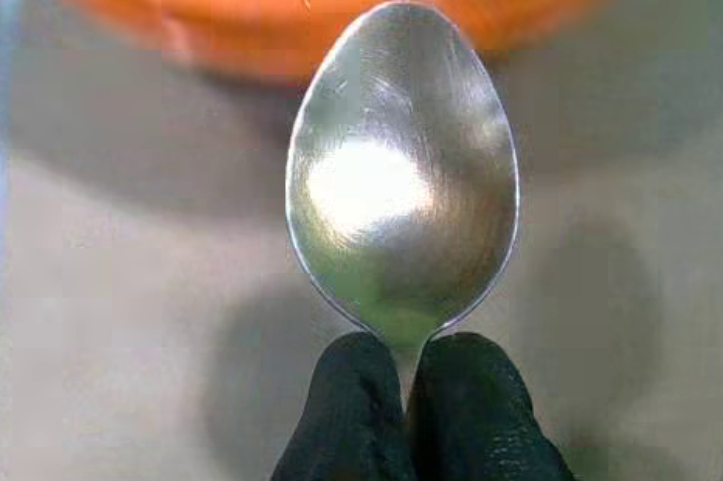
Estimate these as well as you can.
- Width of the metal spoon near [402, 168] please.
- 46 millimeters
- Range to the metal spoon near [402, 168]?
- 109 millimeters
